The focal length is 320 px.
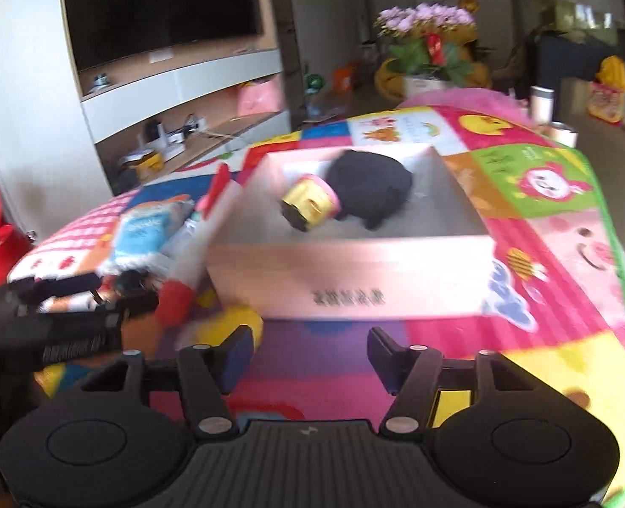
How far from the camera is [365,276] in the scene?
0.20 meters

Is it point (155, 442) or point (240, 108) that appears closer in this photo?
point (155, 442)

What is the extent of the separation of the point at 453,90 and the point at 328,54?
3615 mm

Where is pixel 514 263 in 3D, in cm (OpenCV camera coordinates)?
(20.1, 0.9, 26.9)

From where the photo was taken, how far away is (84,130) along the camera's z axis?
0.94m

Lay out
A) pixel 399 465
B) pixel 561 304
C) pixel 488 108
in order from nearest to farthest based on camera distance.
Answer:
pixel 399 465
pixel 561 304
pixel 488 108

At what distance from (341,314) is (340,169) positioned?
0.16 m

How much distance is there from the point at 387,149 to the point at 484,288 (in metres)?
0.20

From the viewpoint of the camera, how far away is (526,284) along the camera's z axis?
9.60 inches

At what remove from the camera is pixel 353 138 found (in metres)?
0.55

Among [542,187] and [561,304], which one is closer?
[561,304]

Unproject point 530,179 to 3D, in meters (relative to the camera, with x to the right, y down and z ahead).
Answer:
(0.330, -0.114, 0.388)

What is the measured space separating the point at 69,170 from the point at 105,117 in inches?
10.97

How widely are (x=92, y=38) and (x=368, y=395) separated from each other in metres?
1.59

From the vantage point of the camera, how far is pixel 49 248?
0.39m

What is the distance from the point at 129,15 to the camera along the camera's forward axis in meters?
1.00

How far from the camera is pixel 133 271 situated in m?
0.28

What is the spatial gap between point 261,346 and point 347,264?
0.284 ft

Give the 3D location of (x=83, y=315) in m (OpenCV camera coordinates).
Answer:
(-0.126, 0.033, 0.138)

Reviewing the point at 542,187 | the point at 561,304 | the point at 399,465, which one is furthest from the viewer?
the point at 542,187

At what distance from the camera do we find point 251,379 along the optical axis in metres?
0.20

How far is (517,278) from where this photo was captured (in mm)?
251
